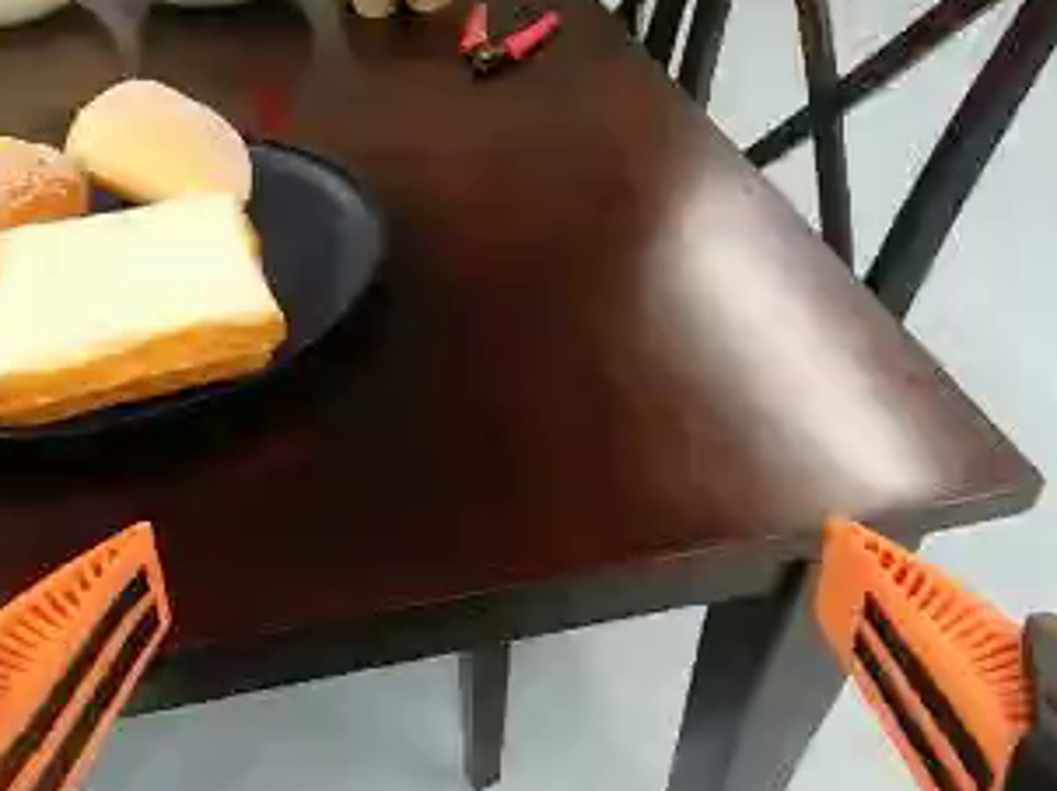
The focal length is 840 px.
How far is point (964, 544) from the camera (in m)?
1.179
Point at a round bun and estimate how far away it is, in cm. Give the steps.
Position in the image: (162, 138)
Opposite edges: (68, 135), (246, 146)
Span in the image = sqrt((246 - 68)**2 + (146 - 135)**2) = 178 px
Real span ~ 9.3 cm
Distance from the camera = focal length * real span / span in the image = 840 * 9.3 / 178 = 43.9 cm
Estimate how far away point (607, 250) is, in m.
0.445
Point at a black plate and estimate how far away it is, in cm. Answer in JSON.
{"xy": [327, 250], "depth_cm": 43.2}
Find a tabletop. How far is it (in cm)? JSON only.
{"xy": [565, 344], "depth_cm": 38.5}
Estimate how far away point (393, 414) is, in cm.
35.0
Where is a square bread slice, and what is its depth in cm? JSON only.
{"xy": [134, 299], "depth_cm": 33.5}
